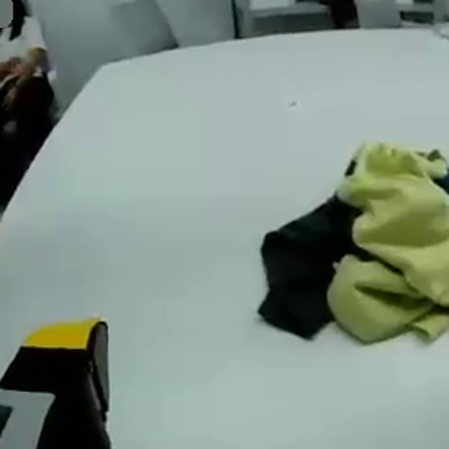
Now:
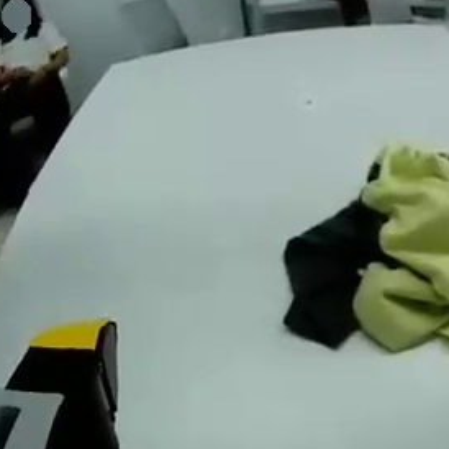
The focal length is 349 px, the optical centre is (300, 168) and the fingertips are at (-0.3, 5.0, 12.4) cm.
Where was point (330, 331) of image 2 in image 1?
[304, 322]
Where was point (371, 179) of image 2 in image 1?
[347, 175]
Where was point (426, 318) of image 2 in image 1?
[399, 311]
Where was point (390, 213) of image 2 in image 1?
[364, 208]
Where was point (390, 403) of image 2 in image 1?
[365, 395]
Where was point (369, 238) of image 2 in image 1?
[343, 232]
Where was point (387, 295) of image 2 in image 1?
[360, 288]
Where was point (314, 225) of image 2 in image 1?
[291, 220]
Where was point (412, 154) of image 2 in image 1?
[388, 152]
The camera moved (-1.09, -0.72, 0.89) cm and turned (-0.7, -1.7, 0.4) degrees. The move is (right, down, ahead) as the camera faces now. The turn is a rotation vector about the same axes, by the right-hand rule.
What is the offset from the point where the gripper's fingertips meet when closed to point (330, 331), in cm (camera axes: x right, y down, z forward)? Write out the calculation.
Same point in image 1: (304, 322)
Lens distortion: too large to triangulate
Estimated depth ≈ 24.1 cm
Right of the camera ≈ 2.3 cm
Down from the camera ≈ 12.3 cm
From the fingertips = (right, down, depth) − fingertips = (2.3, 12.3, 24.1) − (-0.3, 5.0, 12.4) = (2.6, 7.3, 11.7) cm
Between the fingers? no
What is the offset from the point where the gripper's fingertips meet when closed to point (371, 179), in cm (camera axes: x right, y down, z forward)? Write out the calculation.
Same point in image 1: (347, 175)
Lens distortion: too large to triangulate
Estimated depth ≈ 36.1 cm
Right of the camera = (x − centre x) × depth ÷ focal length = (371 − 300) × 36.1 ÷ 349 = 7.3 cm
Down from the camera = (y − centre y) × depth ÷ focal length = (179 − 168) × 36.1 ÷ 349 = 1.1 cm
From the fingertips = (right, down, depth) − fingertips = (7.3, 1.1, 36.1) − (-0.3, 5.0, 12.4) = (7.6, -3.9, 23.7) cm
Between the fingers? no
